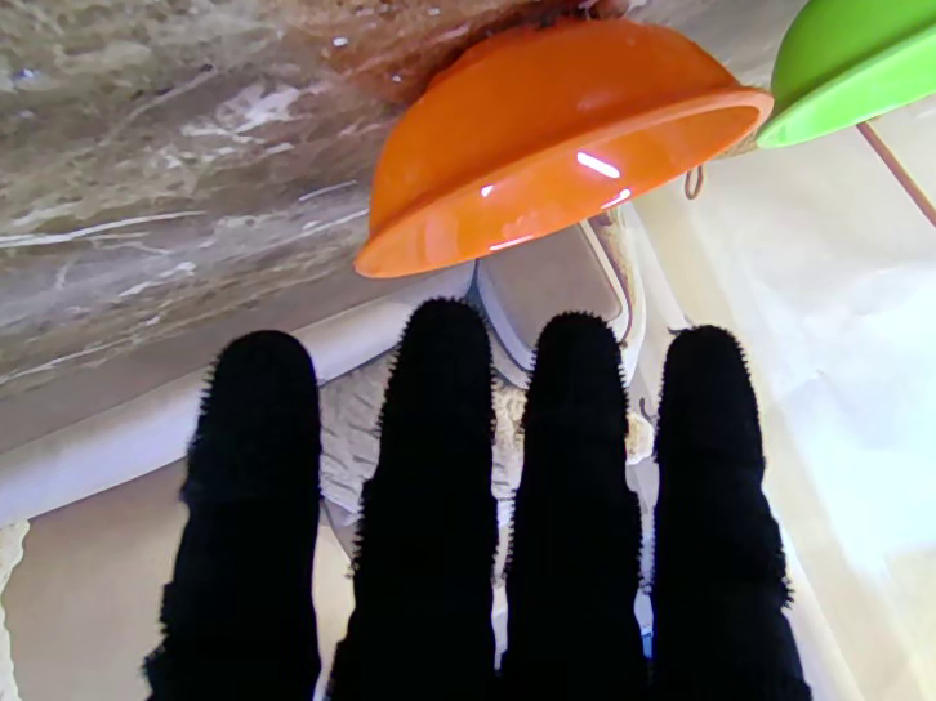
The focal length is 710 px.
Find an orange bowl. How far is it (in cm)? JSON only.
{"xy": [580, 108], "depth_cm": 18.0}
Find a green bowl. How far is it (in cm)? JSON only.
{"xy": [913, 21], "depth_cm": 21.3}
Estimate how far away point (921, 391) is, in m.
0.610
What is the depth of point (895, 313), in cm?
62.1
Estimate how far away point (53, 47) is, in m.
0.142
